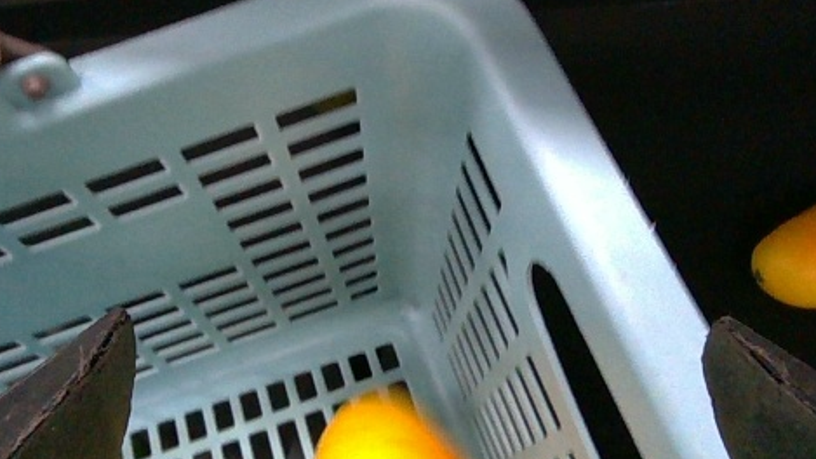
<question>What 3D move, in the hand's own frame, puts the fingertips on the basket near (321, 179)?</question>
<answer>left: 0.023 m, down: 0.051 m and forward: 0.135 m</answer>
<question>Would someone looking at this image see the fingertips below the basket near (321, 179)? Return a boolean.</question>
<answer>true</answer>
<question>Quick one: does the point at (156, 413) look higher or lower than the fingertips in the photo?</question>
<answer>lower</answer>
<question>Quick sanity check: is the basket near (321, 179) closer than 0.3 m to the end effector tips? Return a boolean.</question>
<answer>true</answer>
